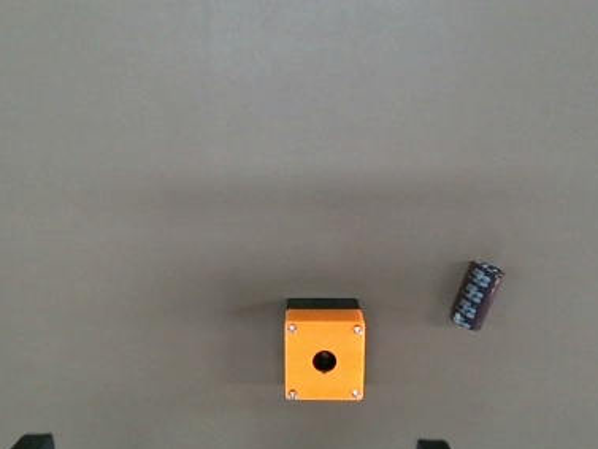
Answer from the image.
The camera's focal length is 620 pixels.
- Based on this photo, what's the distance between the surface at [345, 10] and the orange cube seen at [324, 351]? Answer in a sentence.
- It comes to 30.5 centimeters.
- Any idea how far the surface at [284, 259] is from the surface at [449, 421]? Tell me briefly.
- 24.4 centimeters
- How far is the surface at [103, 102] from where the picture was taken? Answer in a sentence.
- It's roughly 56.3 centimeters from the lens.
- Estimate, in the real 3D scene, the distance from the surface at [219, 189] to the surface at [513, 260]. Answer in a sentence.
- I get 29.0 centimeters.
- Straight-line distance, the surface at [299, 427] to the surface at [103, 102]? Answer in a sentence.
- They're about 38.0 centimeters apart.
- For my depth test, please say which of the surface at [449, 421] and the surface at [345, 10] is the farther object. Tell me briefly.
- The surface at [449, 421], by depth.
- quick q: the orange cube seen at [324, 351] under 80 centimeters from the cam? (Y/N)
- Y.
